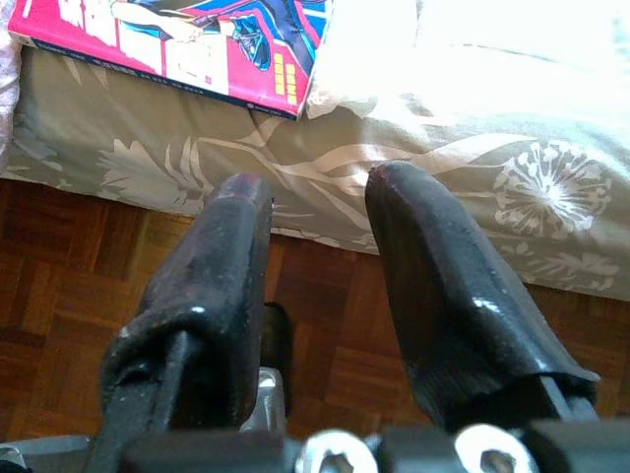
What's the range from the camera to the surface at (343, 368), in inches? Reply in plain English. In camera coordinates, the surface at (343, 368) has a depth of 29in.
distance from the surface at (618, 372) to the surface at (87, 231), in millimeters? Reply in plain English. The estimated distance from the surface at (87, 231) to the surface at (618, 372) is 1014mm.
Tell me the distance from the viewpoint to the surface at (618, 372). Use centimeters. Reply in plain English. The camera sees the surface at (618, 372) at a depth of 73cm.
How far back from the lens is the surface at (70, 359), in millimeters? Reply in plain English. The surface at (70, 359) lies at roughly 745mm from the camera.
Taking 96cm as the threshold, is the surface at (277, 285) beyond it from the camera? no
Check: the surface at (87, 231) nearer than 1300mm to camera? yes
